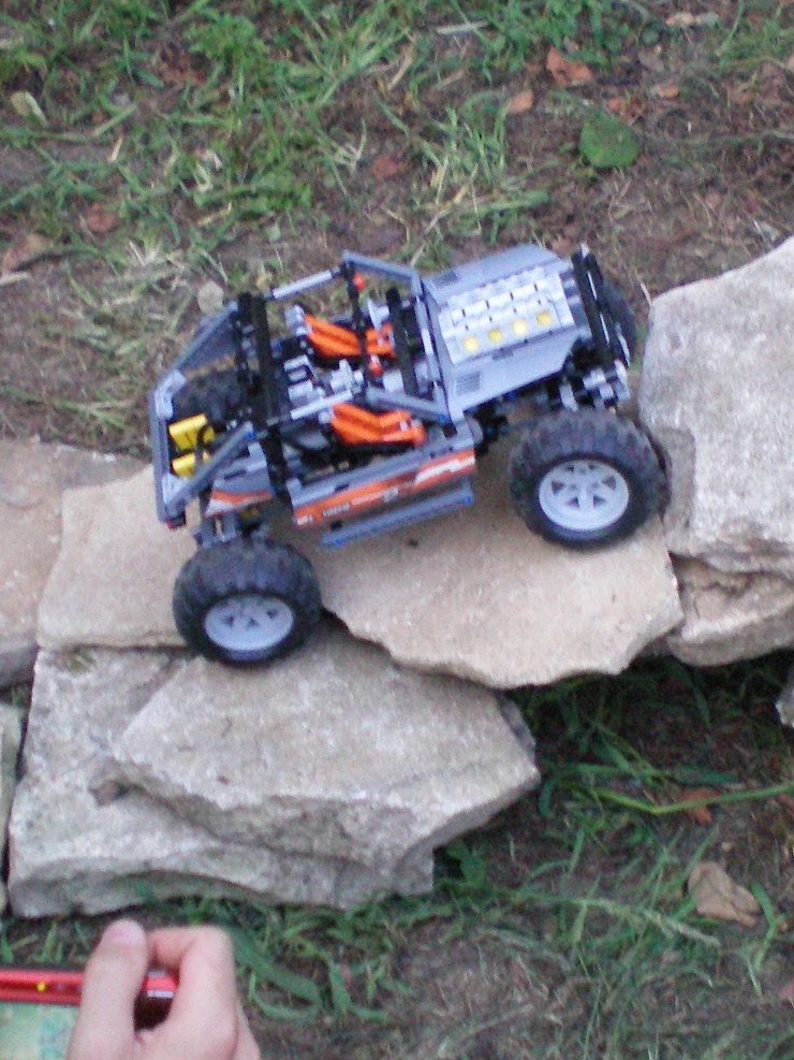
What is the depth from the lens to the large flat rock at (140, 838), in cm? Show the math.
Opposite edges: (9, 872), (431, 859)
Physical size parallel to the image plane ≈ 28.0 cm
Apparent size = √((431 − 9)² + (872 − 859)²) = 422 px
Focal length ≈ 2410 px
Distance = focal length × physical size / apparent size = 2410 × 28.0 / 422 = 159.9 cm
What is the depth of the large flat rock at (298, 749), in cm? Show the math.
Opposite edges: (163, 684), (492, 816)
Physical size parallel to the image plane ≈ 22.9 cm
Apparent size = √((492 − 163)² + (816 − 684)²) = 354 px
Distance = focal length × physical size / apparent size = 2410 × 22.9 / 354 = 155.9 cm
